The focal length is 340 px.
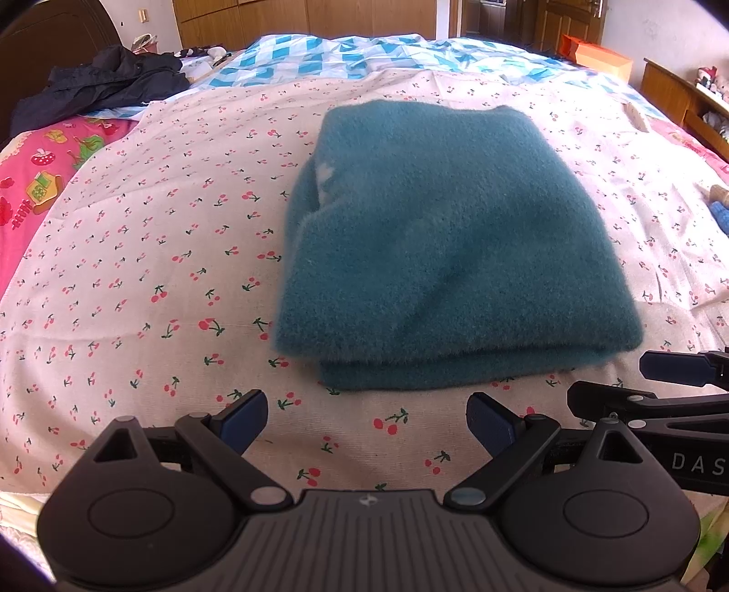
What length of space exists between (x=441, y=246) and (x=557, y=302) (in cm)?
6.5

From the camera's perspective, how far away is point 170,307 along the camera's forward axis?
20.6 cm

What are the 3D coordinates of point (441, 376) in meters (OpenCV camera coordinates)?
(0.037, 0.031, 0.167)

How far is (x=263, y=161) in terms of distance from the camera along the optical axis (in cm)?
32.2

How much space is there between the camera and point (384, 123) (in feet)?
0.779

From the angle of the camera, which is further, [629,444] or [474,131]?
[474,131]

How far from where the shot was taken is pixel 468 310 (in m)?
0.153

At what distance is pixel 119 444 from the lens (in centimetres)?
7.1

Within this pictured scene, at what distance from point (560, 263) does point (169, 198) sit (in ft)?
1.135

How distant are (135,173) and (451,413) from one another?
1.472 ft

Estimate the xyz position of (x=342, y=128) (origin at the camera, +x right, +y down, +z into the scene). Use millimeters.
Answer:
(-19, -144, 232)

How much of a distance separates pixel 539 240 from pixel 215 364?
191 millimetres

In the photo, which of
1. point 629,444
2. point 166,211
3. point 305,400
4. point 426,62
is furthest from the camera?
point 426,62

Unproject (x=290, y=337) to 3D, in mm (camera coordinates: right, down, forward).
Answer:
(-32, 9, 139)

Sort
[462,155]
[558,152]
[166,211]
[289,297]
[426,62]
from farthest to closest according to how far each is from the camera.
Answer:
[426,62]
[558,152]
[166,211]
[462,155]
[289,297]

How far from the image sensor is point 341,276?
146mm

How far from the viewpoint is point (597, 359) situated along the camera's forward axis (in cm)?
17.2

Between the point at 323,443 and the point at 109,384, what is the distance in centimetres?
15.2

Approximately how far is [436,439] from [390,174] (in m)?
0.151

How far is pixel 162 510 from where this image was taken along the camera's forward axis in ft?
0.160

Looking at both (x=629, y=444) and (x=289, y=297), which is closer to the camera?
(x=629, y=444)

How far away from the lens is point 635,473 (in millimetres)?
52

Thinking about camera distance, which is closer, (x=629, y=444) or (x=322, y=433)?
(x=629, y=444)
